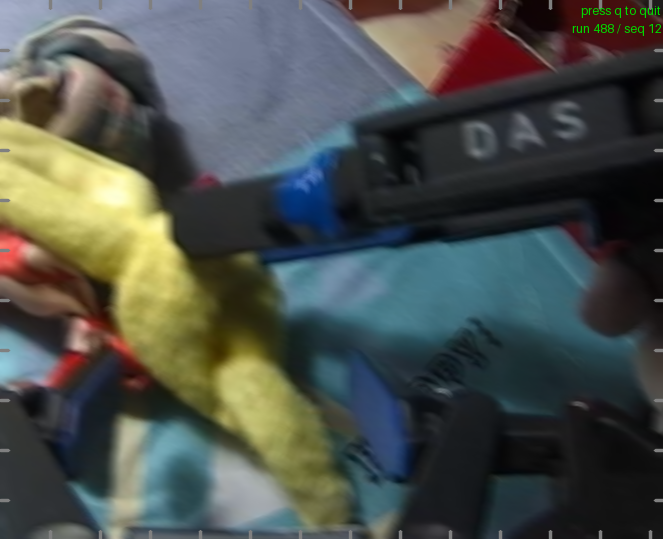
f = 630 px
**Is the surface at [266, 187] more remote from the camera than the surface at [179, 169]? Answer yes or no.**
no

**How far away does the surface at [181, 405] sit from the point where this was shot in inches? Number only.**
7.8

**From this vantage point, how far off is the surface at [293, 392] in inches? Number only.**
7.0

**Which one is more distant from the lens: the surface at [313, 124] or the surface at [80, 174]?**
surface at [313, 124]

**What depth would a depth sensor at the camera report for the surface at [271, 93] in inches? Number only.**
11.1

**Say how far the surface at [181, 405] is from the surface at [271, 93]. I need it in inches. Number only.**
6.1

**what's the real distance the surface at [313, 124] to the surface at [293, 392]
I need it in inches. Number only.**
5.7

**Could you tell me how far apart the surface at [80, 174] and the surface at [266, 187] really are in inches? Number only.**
2.5

